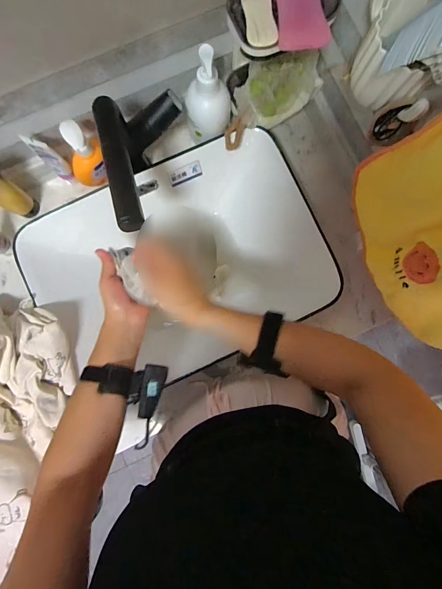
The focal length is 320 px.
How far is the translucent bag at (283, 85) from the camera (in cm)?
50.5
